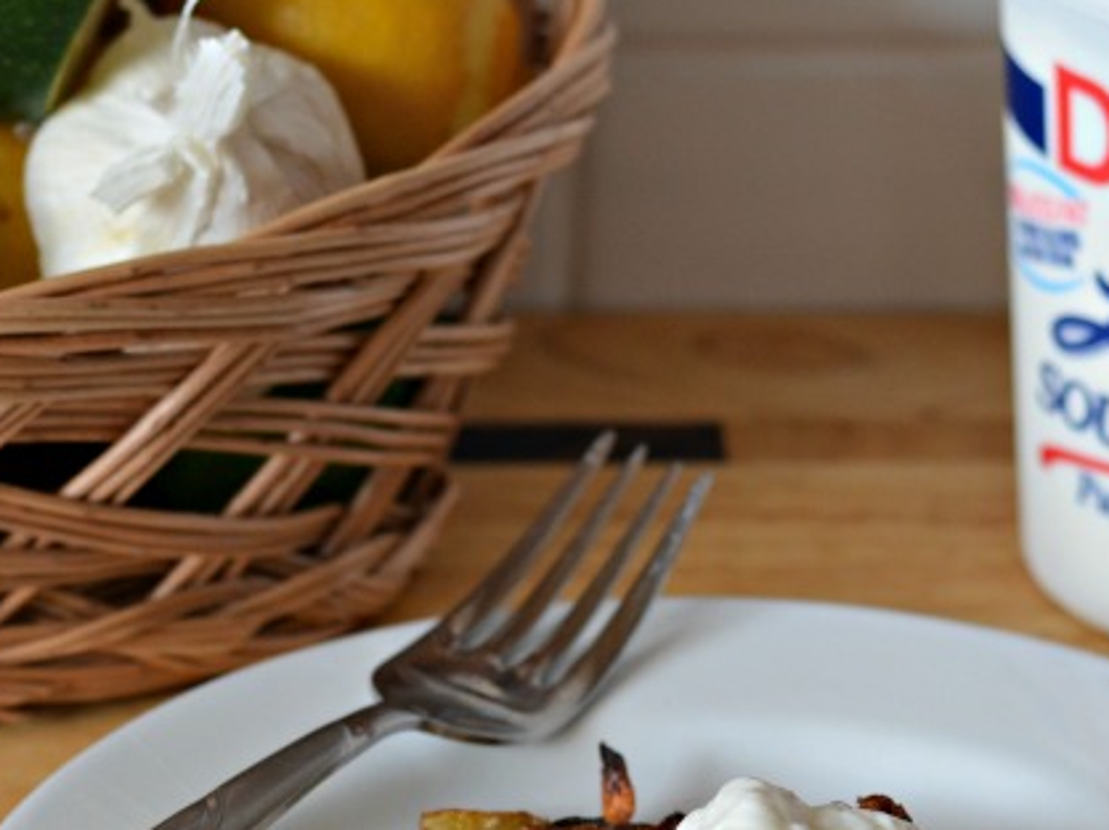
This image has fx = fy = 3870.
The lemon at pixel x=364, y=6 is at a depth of 72.9 cm.
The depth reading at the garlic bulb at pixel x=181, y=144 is 68.2 cm.
